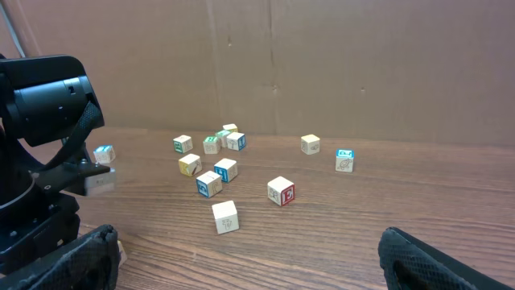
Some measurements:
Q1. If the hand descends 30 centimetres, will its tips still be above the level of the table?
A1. no

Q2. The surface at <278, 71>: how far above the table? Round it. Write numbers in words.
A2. sixteen centimetres

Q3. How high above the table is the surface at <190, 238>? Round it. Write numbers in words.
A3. zero centimetres

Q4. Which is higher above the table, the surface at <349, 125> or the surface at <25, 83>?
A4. the surface at <25, 83>

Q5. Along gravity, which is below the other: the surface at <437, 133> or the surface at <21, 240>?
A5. the surface at <437, 133>

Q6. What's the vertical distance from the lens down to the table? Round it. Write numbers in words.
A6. twenty-six centimetres

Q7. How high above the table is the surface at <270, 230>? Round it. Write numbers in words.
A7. zero centimetres

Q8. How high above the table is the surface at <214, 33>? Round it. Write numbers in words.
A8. twenty-five centimetres

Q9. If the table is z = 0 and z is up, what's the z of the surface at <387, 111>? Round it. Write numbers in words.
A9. seven centimetres

